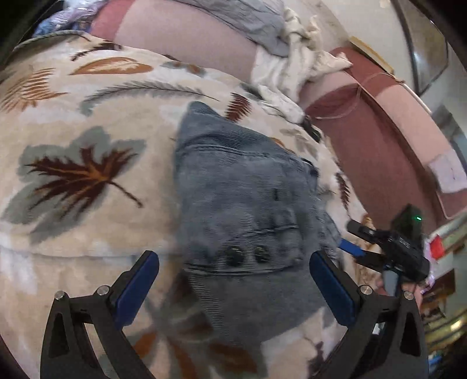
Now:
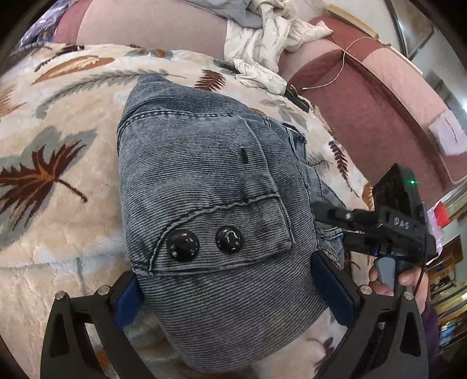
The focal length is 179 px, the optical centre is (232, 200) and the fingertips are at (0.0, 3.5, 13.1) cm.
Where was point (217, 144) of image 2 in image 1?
[258, 183]
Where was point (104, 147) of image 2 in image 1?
[155, 159]
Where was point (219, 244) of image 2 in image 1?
[256, 257]
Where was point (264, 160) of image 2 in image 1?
[289, 199]
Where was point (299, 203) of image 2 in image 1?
[310, 231]
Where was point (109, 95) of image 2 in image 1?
[155, 108]
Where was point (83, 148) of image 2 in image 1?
[135, 156]
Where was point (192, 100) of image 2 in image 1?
[237, 137]
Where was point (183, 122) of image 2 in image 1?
[233, 160]
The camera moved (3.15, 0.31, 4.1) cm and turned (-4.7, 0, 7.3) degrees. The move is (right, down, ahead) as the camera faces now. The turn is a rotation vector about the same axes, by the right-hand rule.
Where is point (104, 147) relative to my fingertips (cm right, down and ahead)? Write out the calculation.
In image 1: (155, 159)
Lens distortion: too large to triangulate
Depth by eye ~ 13.0 cm
Right of the camera ~ -11.9 cm
Down from the camera ~ -5.0 cm
From the fingertips = (right, down, depth) - fingertips = (-11.9, -5.0, 13.0) - (0.0, 3.5, 13.1) = (-11.9, -8.5, -0.1) cm
Between the fingers? no
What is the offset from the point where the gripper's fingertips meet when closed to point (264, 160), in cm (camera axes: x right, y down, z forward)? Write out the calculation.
In image 1: (289, 199)
Lens distortion: too large to triangulate
Depth by eye ~ 11.6 cm
Right of the camera = (x - centre x) * depth / focal length = (264 - 232) * 11.6 / 179 = 2.1 cm
Down from the camera = (y - centre y) * depth / focal length = (160 - 200) * 11.6 / 179 = -2.6 cm
From the fingertips = (right, down, depth) - fingertips = (2.1, -2.6, 11.6) - (0.0, 3.5, 13.1) = (2.1, -6.1, -1.5) cm
Between the fingers? no
